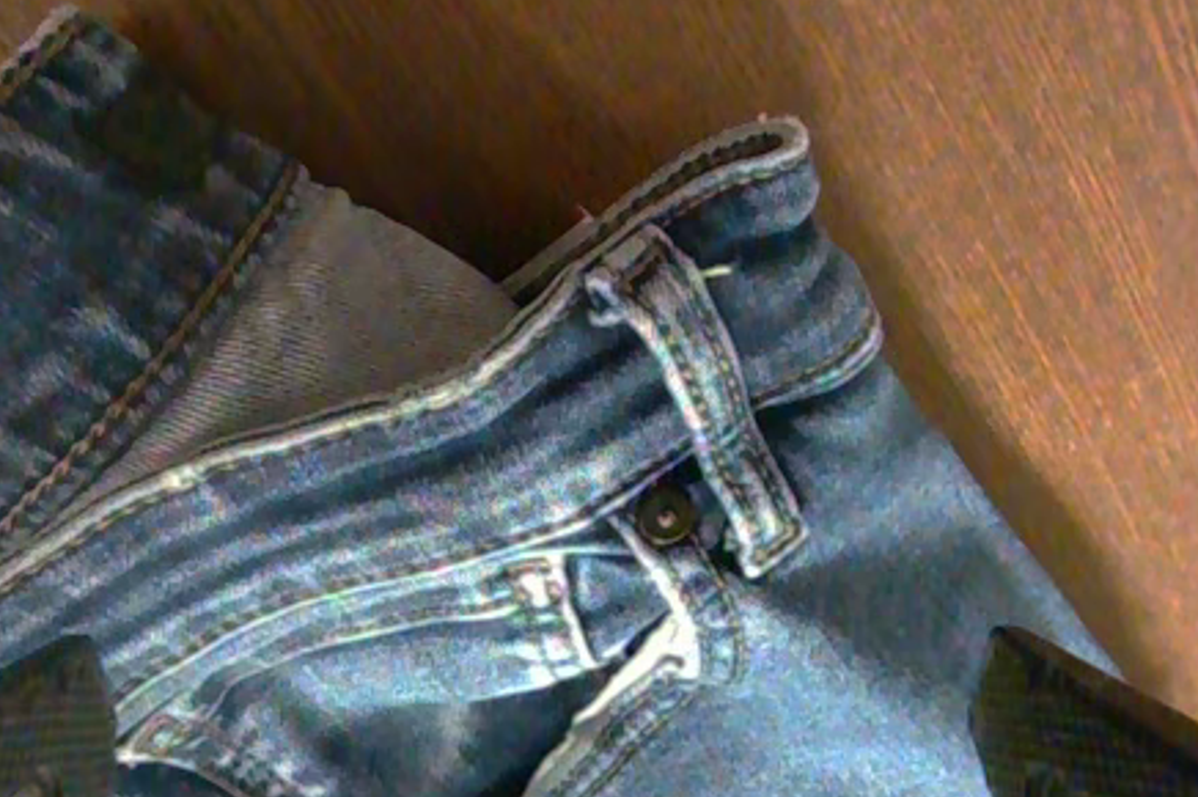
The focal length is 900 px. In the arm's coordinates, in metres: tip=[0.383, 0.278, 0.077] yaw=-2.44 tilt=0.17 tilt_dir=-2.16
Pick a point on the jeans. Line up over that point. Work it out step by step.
Jeans: at (537, 570)
Spot straight below the gripper: (503, 503)
Offset right in the picture ≈ 0.006 m
Offset up in the picture ≈ -0.018 m
Picture right, in the arm's axes = (cos(yaw), sin(yaw)) = (cos(-2.44), sin(-2.44)) = (-0.764, -0.645)
Picture up, in the arm's axes = (-sin(yaw), cos(yaw)) = (0.645, -0.764)
Move = offset right × picture right + offset up × picture up = 0.006 × (-0.764, -0.645) + (-0.018) × (0.645, -0.764) = (-0.016, 0.010) m
New position = tip + move = (0.383, 0.278) + (-0.016, 0.010) = (0.367, 0.288) m
Length of the move = √((-0.016)² + 0.010²) = 0.019 m
Already lined up (within 0.02 m)? 0.019 < 0.02, so yes
